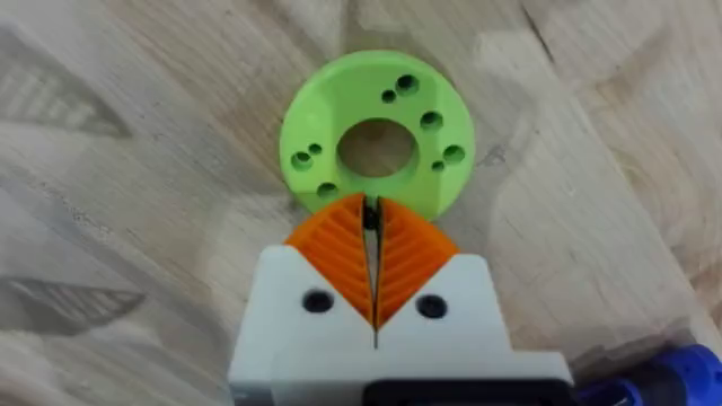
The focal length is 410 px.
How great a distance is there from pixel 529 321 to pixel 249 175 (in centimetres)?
19.5

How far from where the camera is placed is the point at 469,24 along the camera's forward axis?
0.585ft

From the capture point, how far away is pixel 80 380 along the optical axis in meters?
0.28

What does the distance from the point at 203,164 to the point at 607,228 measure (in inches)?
8.67

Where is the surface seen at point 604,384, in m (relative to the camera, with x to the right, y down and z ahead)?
(0.159, 0.125, 0.275)

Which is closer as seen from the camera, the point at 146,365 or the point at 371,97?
the point at 371,97

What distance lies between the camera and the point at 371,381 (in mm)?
107

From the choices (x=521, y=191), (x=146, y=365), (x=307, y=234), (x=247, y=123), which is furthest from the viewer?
(x=146, y=365)

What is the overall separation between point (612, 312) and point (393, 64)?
215mm

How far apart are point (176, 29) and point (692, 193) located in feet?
0.89

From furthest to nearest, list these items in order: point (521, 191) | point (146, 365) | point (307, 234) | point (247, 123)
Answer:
point (146, 365), point (521, 191), point (247, 123), point (307, 234)

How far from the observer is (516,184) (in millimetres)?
216

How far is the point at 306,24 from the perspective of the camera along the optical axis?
0.18 m

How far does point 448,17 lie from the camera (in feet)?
0.58

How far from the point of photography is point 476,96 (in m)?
0.19

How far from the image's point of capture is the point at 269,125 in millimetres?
197

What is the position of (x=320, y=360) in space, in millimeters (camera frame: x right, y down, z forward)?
(-12, 45, 113)

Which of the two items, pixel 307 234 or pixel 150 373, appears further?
pixel 150 373

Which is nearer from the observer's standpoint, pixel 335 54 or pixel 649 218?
pixel 335 54

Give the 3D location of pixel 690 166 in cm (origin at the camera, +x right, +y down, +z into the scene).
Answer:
(16.9, -1.6, 21.4)

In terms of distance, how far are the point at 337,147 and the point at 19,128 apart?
0.15 m

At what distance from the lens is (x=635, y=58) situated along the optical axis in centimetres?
18.7

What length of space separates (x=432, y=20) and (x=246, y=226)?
0.14 meters
